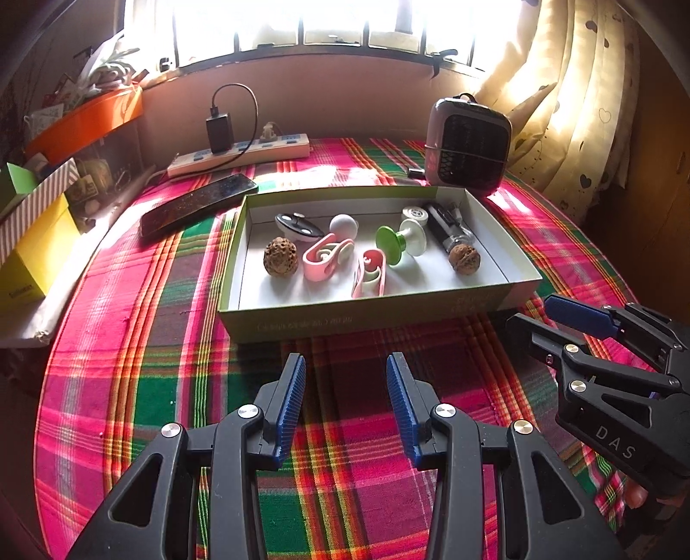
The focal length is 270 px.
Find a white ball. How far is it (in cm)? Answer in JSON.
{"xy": [343, 225], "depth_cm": 22.4}
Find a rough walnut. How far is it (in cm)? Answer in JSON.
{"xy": [281, 256], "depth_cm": 19.0}
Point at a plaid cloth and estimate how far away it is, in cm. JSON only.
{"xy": [163, 327], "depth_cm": 17.4}
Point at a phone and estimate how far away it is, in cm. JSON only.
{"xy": [198, 202], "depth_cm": 28.0}
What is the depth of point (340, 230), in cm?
22.6
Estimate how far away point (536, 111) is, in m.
0.409
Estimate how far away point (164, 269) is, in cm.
21.7
